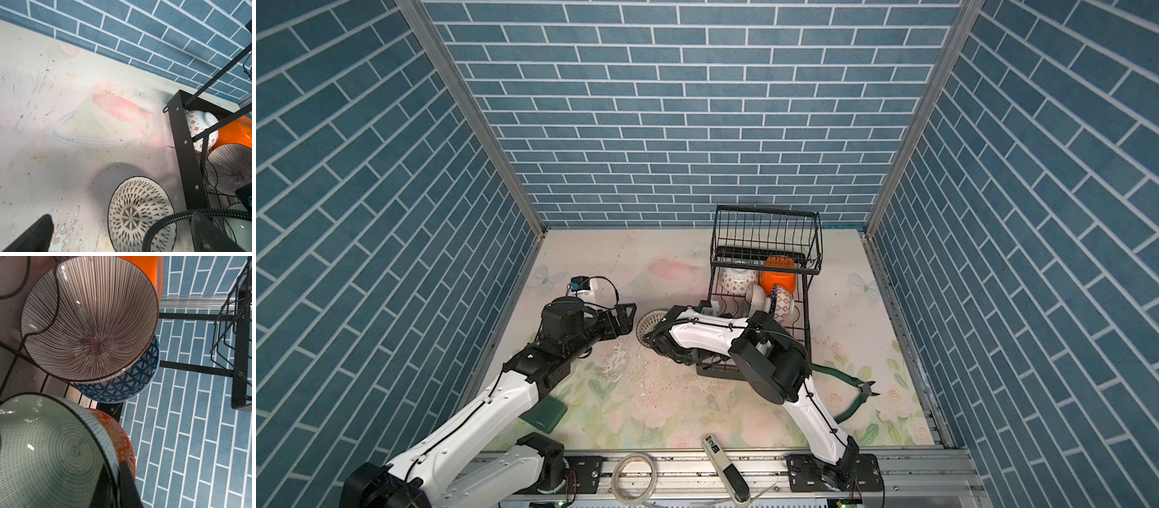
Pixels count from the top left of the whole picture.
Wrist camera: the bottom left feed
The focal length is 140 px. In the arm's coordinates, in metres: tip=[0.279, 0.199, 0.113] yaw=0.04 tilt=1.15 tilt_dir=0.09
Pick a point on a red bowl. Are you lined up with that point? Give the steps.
Red bowl: at (123, 441)
Where the gripper would land if lowered straight down: (31, 434)
Offset right in the image: about 0.051 m
Offset up in the image: about -0.026 m
Image right, in the arm's axes = (cos(yaw), sin(yaw)) = (cos(0.04), sin(0.04)) = (0.999, 0.040)
Image up, in the arm's axes = (-sin(yaw), cos(yaw)) = (-0.040, 0.999)
Move = offset right * image right + offset up * image up = 0.051 * (0.999, 0.040) + (-0.026) * (-0.040, 0.999) = (0.052, -0.024) m
Target = tip + move = (0.279, 0.199) + (0.052, -0.024) = (0.331, 0.175) m
Distance to move = sqrt(0.052^2 + (-0.024)^2) = 0.057 m
Lined up (within 0.02 m)? 0.057 >= 0.02, so no
